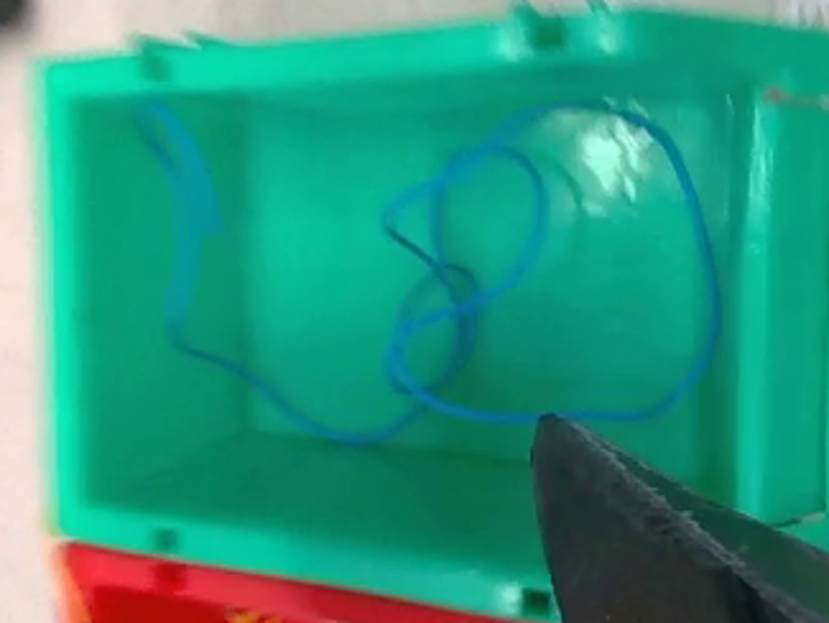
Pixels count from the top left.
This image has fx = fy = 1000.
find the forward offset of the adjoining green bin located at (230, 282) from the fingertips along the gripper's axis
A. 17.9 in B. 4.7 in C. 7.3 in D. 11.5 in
B
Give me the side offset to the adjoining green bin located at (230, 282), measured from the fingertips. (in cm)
1.2 cm to the left
